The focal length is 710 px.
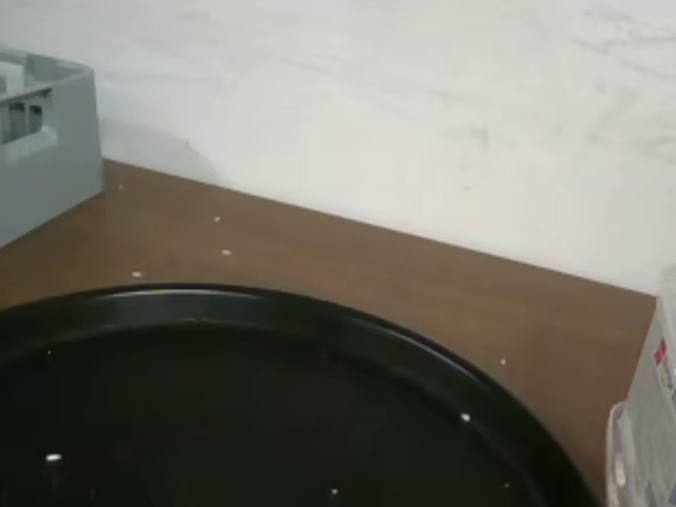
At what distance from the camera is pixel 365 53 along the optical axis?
1.965 feet

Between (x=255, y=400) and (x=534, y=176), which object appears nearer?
(x=255, y=400)

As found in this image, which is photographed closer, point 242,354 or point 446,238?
point 242,354

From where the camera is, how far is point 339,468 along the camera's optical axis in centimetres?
34.9

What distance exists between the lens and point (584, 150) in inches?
22.65

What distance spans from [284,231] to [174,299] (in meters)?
0.17

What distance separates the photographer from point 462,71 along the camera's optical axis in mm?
581

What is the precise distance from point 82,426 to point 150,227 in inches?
9.84

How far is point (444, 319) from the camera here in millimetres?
511

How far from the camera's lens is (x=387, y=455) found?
0.36m

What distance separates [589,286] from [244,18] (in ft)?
1.21

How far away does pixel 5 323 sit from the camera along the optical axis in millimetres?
401

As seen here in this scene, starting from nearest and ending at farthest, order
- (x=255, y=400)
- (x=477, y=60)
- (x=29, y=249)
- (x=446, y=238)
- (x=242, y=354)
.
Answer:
1. (x=255, y=400)
2. (x=242, y=354)
3. (x=29, y=249)
4. (x=477, y=60)
5. (x=446, y=238)

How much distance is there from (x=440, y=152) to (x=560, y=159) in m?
0.10

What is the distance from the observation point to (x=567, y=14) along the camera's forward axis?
21.39 inches

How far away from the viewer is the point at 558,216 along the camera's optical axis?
601 millimetres

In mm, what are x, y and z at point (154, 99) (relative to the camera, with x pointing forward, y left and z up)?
(671, 169, 141)

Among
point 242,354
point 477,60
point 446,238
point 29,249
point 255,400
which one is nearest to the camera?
point 255,400

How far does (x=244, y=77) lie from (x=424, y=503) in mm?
425

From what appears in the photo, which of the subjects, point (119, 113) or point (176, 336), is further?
point (119, 113)

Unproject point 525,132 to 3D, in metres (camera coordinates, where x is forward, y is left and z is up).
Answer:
(0.584, -0.153, 0.097)

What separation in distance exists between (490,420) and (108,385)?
0.21 m

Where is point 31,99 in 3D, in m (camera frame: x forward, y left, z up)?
(0.531, 0.224, 0.112)
